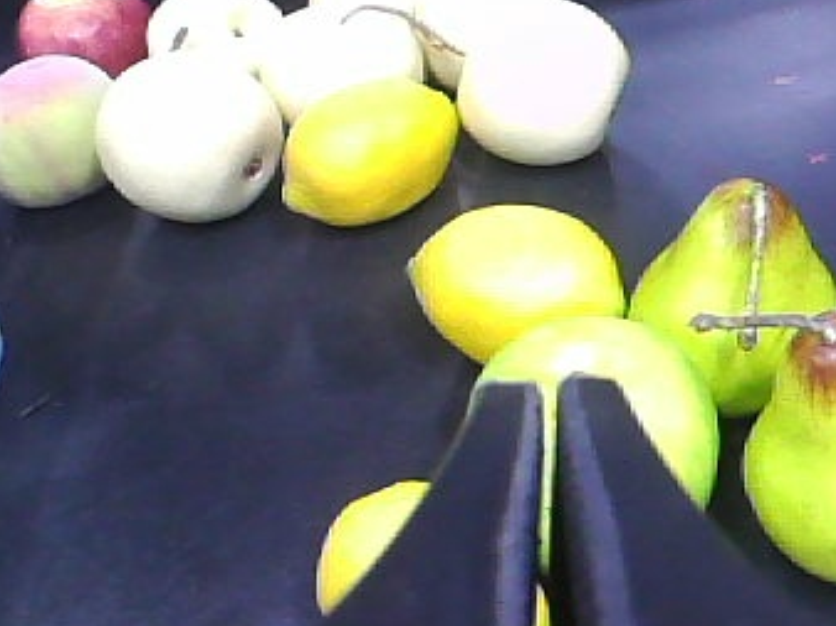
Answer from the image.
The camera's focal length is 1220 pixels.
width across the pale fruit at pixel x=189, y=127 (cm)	8.6
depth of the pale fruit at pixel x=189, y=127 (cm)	57.3
